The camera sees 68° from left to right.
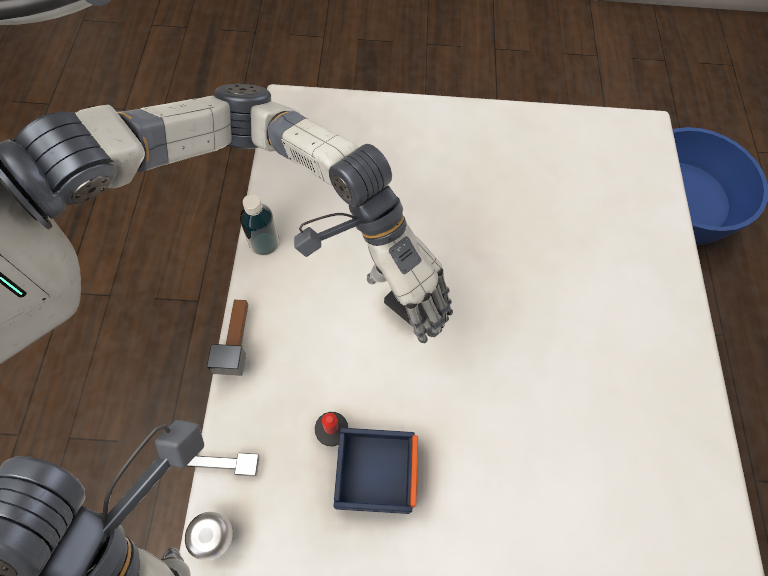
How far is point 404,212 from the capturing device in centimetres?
104.8

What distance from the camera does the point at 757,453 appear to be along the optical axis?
1.66 meters

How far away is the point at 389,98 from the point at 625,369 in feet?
2.26

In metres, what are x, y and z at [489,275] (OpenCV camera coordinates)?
(0.186, -0.022, 0.999)

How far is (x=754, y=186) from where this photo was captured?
193.0cm

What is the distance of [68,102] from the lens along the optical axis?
6.961 ft

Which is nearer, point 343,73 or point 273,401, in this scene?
point 273,401

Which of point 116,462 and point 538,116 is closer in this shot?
point 538,116

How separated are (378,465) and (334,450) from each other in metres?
0.07

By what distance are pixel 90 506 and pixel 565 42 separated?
7.790ft

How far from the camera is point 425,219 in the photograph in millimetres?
1044

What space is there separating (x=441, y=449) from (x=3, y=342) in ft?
2.03

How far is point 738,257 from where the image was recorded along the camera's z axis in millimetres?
1941

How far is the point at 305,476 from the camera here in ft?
2.77

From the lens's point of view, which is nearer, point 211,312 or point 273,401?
point 273,401

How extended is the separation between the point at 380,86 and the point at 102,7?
1.21 meters

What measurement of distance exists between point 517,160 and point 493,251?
0.701ft

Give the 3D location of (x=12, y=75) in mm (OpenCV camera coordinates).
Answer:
(-1418, -811, 2168)

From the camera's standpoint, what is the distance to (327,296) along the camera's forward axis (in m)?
0.97

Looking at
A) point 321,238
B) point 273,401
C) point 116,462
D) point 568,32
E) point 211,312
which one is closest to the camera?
point 321,238

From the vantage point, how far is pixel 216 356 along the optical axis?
86.5 cm

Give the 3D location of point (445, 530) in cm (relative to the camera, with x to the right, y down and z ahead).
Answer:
(8.9, 35.0, 82.0)

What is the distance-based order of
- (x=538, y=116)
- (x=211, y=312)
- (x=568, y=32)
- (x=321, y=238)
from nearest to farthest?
(x=321, y=238), (x=538, y=116), (x=211, y=312), (x=568, y=32)
